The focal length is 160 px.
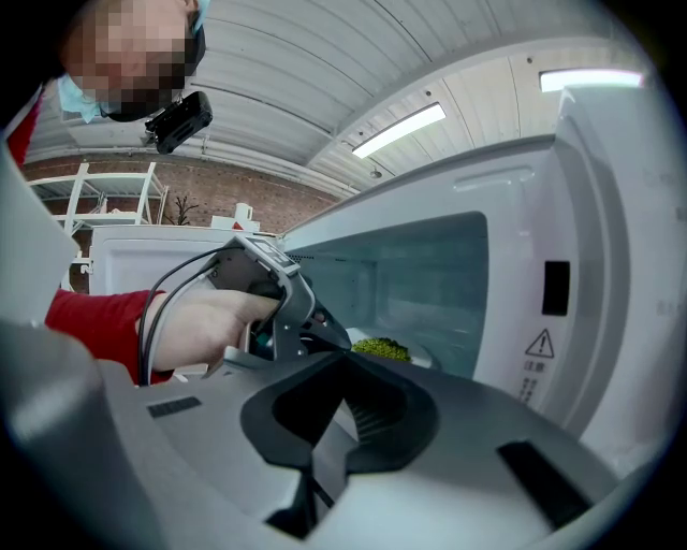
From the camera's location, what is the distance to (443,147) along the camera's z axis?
1.631 metres

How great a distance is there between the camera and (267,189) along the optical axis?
2129 millimetres

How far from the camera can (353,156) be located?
206.9cm

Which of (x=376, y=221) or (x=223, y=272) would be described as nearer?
(x=376, y=221)

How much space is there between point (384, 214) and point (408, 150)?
100.31 inches

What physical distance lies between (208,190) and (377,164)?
2.455 metres

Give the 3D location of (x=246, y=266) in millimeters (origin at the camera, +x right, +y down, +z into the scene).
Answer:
(-88, -5, 136)

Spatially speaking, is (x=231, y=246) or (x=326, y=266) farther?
(x=326, y=266)

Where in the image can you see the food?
(381, 348)

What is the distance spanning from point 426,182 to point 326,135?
2188 mm

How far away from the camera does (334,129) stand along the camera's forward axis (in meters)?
1.573

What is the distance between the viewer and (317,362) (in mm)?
85

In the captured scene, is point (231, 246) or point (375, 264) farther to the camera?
point (375, 264)

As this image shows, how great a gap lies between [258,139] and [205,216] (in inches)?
48.22

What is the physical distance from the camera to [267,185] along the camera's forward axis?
6.960ft

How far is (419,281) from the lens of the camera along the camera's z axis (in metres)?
0.324

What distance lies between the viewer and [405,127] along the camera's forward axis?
113.9 centimetres

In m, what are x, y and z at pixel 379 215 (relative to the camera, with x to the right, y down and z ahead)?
(0.024, -0.037, 0.101)
